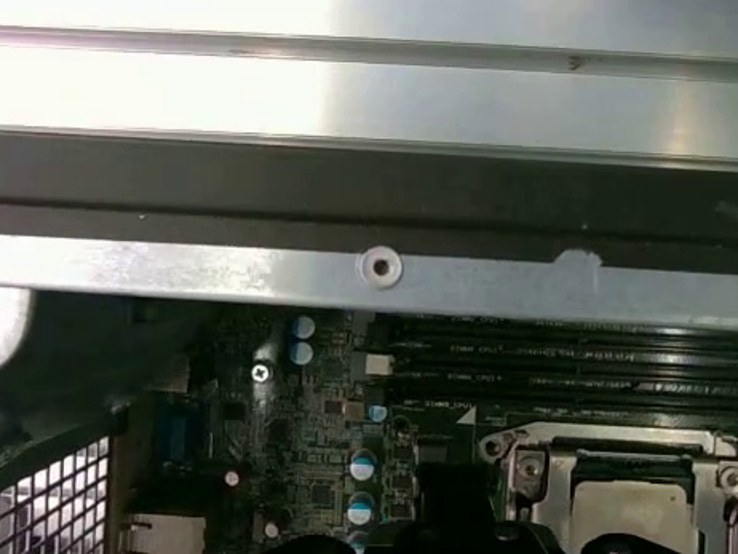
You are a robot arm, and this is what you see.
The camera is separated from the spot at (342, 193) by 7.4 centimeters.
Measured from the camera, the spot at (194, 79) is 25.3 centimeters away.
Of the spot at (408, 102) and the spot at (157, 178), the one sitting further away is the spot at (408, 102).
